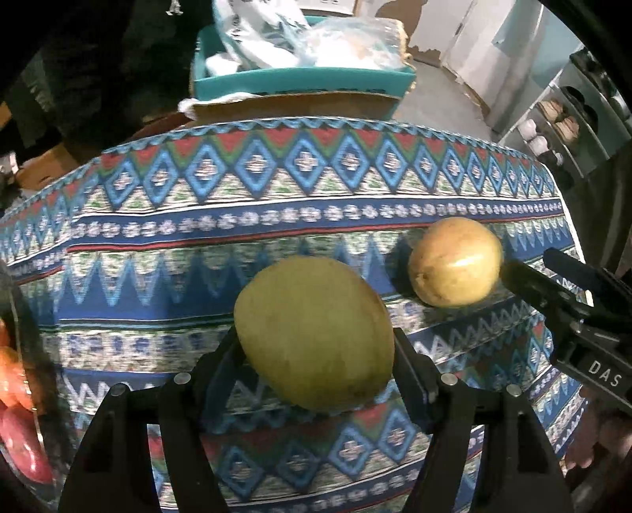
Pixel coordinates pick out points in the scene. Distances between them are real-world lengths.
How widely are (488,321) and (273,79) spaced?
0.37m

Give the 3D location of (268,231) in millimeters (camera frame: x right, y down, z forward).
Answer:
(-30, -23, 156)

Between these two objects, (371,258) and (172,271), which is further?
(371,258)

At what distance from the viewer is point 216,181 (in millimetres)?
152

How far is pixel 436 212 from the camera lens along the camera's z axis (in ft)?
0.60

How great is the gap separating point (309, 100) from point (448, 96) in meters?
1.20

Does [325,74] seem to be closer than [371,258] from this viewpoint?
No

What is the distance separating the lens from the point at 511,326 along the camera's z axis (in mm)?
170

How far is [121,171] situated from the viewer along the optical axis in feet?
0.43

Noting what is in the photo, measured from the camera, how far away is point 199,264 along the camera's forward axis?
0.459 feet

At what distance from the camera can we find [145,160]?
0.14m

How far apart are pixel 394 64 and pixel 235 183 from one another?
1.129 feet

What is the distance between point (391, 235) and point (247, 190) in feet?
0.36

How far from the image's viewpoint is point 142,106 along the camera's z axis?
411mm

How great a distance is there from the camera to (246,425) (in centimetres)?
11.8

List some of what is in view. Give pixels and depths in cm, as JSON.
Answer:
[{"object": "yellow-green mango", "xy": [316, 336], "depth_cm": 7.5}]

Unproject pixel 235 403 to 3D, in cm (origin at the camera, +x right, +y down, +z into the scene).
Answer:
(-4.7, 8.1, 12.1)

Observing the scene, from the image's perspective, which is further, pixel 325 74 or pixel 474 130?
pixel 474 130
